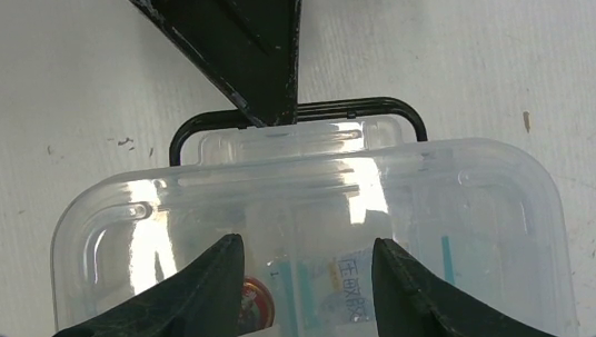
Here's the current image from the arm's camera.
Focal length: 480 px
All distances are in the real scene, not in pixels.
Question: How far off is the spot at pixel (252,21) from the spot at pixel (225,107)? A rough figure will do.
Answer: about 0.11 m

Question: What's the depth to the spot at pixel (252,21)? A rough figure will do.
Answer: about 0.18 m

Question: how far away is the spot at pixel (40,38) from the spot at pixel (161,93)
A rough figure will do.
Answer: about 0.08 m

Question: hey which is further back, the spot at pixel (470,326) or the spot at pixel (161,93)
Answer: the spot at pixel (161,93)

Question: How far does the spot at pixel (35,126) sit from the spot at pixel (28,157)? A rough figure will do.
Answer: about 0.02 m

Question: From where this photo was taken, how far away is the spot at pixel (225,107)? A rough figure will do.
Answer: about 0.29 m

